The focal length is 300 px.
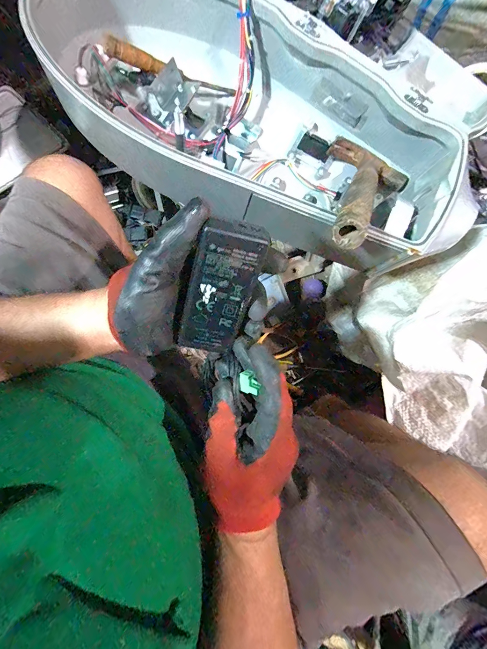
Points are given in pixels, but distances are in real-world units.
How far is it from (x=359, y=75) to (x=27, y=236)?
500 millimetres

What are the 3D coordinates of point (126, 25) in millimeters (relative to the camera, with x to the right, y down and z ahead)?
(-191, -488, 433)

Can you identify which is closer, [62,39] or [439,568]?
[439,568]

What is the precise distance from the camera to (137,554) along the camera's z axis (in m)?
0.305

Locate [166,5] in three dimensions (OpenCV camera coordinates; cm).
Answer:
(-11.9, -48.9, 40.7)

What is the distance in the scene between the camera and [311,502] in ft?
1.065

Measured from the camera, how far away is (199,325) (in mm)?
252

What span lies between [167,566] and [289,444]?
7.06 inches

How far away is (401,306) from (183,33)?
588 millimetres

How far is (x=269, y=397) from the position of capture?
23.9cm

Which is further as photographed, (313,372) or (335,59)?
(313,372)

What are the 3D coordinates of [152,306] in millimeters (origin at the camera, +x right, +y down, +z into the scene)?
(-73, -16, 232)

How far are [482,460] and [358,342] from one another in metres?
0.322

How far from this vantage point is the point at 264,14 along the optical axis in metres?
0.388

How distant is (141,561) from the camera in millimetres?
303

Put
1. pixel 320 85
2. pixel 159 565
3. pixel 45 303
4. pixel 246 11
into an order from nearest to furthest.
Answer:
pixel 45 303 < pixel 159 565 < pixel 246 11 < pixel 320 85

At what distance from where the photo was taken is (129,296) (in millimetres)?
223

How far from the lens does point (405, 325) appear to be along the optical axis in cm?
44.1

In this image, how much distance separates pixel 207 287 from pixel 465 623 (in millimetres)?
804

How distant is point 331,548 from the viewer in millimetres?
317

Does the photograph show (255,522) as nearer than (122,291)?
No

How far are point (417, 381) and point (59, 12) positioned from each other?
0.771m

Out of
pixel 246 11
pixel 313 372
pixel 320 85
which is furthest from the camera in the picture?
pixel 313 372
